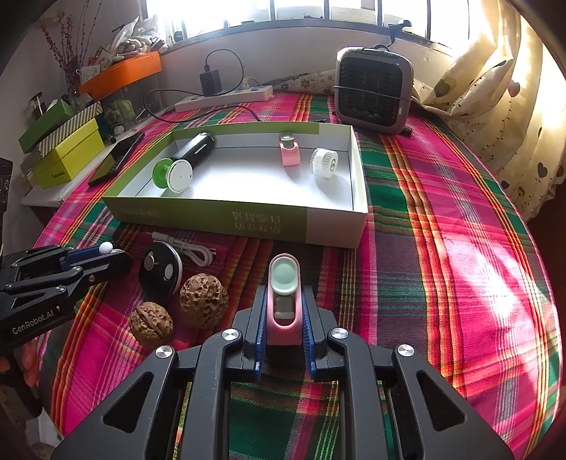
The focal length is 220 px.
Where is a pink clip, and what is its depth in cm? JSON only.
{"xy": [282, 333], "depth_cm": 9.9}
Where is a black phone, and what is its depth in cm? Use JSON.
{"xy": [113, 163], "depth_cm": 28.2}
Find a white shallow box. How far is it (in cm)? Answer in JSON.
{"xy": [242, 190], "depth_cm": 19.9}
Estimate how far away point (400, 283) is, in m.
0.130
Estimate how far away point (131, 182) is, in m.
0.201
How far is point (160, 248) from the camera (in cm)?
13.3
